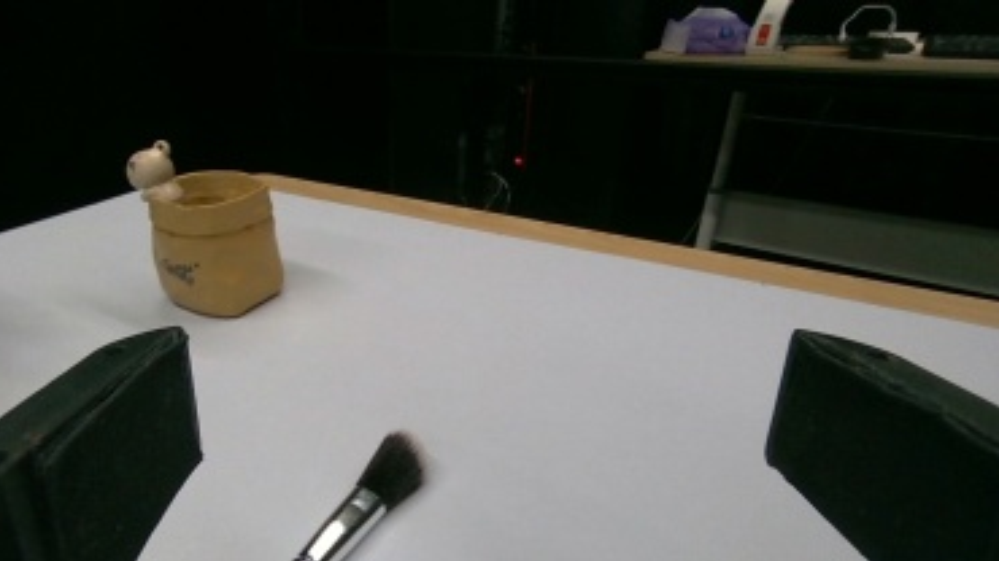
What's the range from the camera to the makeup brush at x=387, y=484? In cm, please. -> 23.2 cm.
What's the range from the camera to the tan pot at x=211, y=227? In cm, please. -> 34.9 cm.
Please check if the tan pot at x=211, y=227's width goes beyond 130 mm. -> No.
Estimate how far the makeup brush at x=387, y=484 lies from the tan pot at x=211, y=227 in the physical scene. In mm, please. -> 202 mm.
